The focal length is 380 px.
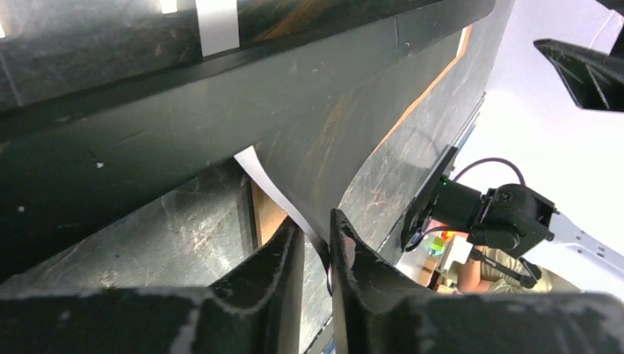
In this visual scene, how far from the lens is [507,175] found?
2.606 ft

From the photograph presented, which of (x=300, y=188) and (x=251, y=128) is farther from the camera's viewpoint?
(x=300, y=188)

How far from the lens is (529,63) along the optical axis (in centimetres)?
65.8

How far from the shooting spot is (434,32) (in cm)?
17.3

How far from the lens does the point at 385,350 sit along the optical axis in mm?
43

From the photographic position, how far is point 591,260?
44.4cm

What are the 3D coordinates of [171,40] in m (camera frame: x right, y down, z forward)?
(-0.033, -0.032, 0.090)

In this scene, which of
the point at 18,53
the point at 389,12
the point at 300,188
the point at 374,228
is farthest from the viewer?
the point at 374,228

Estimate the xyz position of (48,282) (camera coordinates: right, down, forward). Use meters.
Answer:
(-0.061, 0.024, 0.089)

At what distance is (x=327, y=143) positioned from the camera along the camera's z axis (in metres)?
0.18

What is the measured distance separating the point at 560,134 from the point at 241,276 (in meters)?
0.78

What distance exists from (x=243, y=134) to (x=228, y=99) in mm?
10

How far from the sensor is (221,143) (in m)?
0.08

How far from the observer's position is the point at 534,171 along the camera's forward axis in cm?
75.9

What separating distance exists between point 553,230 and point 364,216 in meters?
0.30

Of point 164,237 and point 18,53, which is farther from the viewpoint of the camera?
point 164,237

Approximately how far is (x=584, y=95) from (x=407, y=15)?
247 millimetres

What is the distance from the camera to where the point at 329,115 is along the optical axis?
173 mm

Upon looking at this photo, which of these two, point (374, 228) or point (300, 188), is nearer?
point (300, 188)

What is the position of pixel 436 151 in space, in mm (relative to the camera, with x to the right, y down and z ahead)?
(159, -32, 480)

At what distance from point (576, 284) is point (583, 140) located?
338 millimetres

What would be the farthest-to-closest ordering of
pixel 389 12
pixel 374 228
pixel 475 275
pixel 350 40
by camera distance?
1. pixel 475 275
2. pixel 374 228
3. pixel 389 12
4. pixel 350 40

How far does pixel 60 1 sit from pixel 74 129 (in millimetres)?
31
